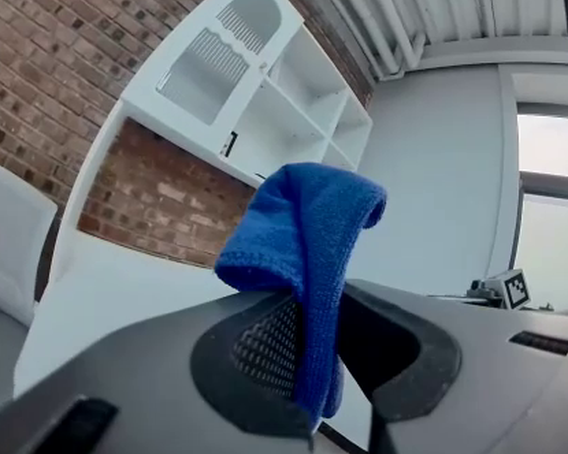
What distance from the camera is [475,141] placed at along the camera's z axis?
2.831ft

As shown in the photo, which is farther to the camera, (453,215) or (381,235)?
(381,235)

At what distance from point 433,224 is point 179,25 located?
4.600 ft

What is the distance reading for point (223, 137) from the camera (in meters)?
0.55

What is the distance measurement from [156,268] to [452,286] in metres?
1.35

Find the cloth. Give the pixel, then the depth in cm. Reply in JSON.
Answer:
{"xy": [307, 238], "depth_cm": 10.2}

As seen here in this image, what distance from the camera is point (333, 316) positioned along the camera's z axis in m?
0.09

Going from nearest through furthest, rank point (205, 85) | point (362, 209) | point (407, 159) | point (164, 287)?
point (362, 209), point (205, 85), point (164, 287), point (407, 159)

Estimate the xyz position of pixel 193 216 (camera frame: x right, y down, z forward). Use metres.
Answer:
(-0.396, -0.035, 0.894)

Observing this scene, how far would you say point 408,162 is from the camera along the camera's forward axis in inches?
45.72

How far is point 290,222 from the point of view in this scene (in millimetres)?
108

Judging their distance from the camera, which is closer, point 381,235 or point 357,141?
point 357,141

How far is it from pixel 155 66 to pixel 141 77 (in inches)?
1.78

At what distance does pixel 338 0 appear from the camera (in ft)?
2.56

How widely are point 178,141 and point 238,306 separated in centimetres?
69.7

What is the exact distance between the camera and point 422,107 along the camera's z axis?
1140 millimetres

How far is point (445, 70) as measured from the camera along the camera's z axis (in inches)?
40.34

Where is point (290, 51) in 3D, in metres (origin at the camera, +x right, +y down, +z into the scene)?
(0.007, -0.793, 0.729)
